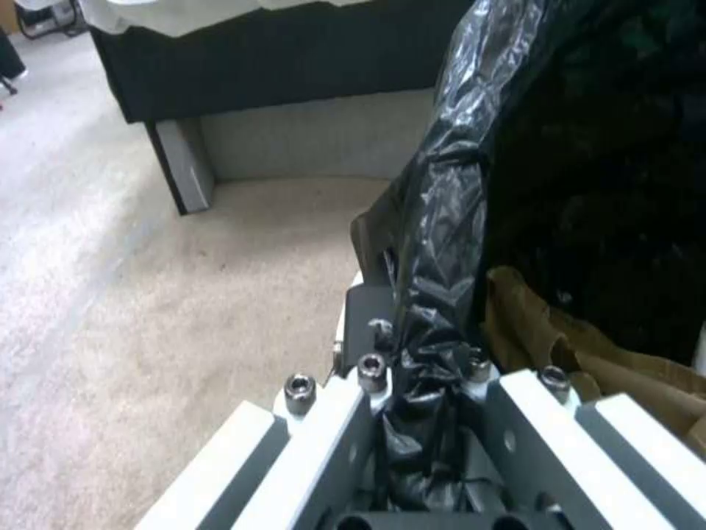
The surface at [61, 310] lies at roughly 68.7 cm from the camera.
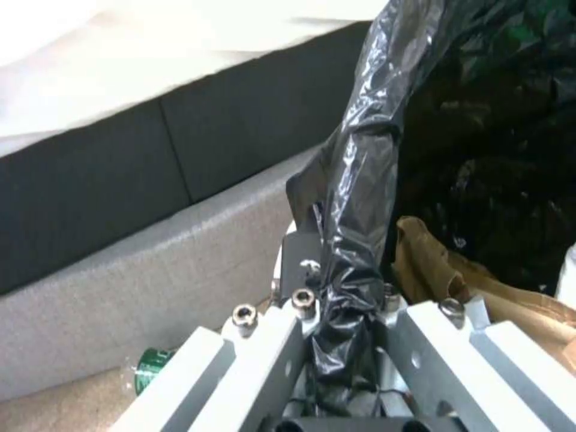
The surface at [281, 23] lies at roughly 34.9 cm from the camera.
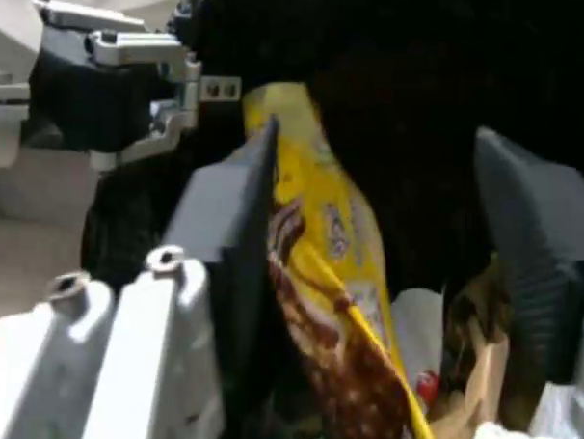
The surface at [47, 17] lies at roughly 19.6 cm from the camera.
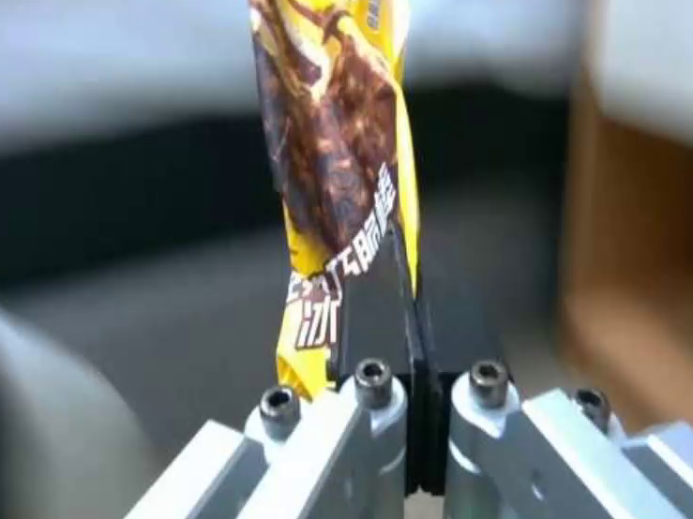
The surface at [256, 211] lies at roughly 45.8 cm from the camera.
